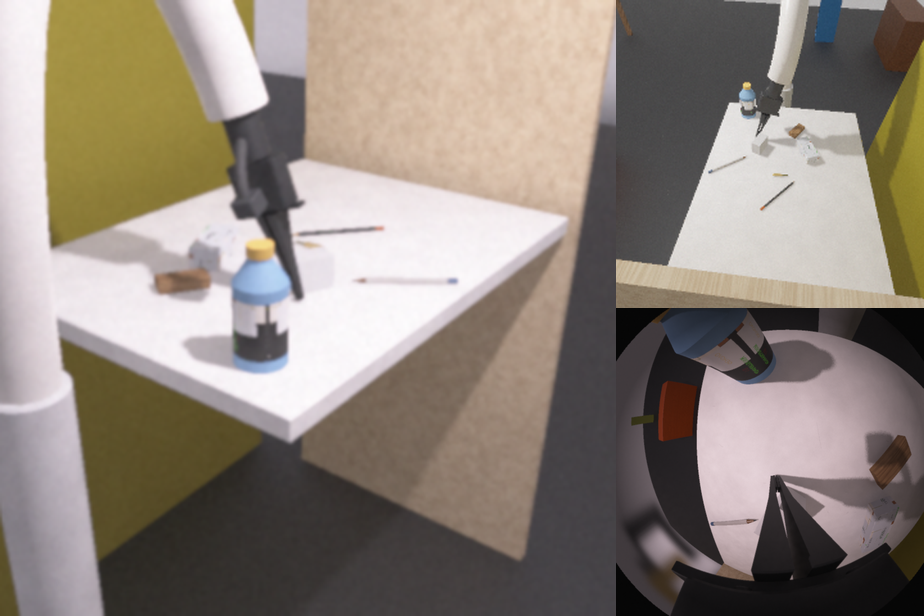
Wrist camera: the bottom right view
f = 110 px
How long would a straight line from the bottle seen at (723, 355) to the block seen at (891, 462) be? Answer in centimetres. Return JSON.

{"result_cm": 19.6}

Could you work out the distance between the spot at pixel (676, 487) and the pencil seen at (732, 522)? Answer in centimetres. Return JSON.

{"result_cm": 237.8}

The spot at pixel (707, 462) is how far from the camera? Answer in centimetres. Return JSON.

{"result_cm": 17.8}

